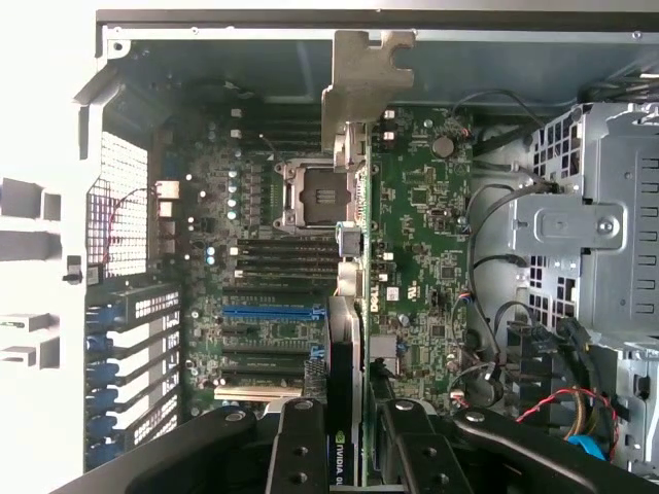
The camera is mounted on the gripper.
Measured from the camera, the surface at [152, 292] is 0.346 m away.
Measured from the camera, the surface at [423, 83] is 0.347 m away.
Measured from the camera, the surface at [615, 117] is 0.267 m away.
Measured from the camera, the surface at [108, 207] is 0.302 m away.
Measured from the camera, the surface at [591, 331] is 0.310 m away.
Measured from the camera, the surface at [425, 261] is 0.400 m away.
